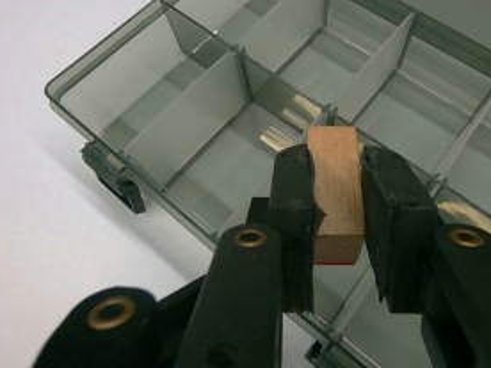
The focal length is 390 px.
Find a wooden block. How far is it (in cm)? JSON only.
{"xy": [335, 182], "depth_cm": 9.0}
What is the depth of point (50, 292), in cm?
16.1
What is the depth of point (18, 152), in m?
0.188
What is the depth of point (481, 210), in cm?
13.1
